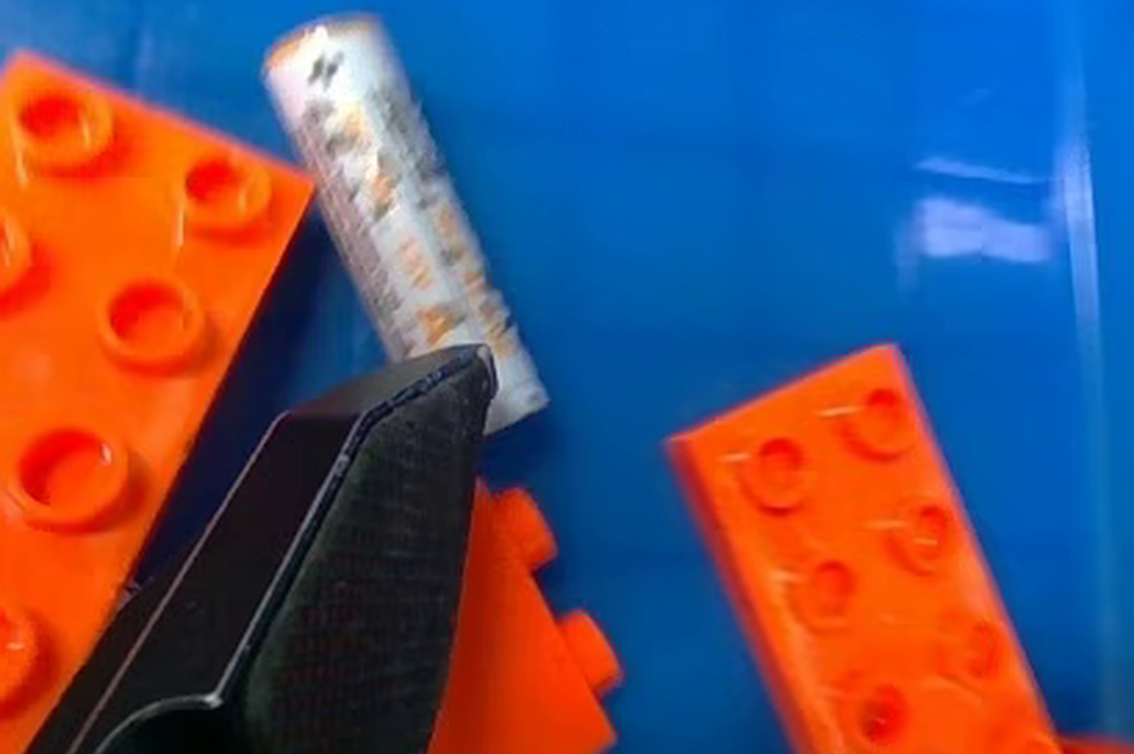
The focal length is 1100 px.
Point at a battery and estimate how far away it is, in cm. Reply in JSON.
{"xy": [397, 214], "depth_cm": 11.5}
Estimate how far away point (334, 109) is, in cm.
11.5
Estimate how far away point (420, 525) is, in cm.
8.4
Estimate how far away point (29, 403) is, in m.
0.09
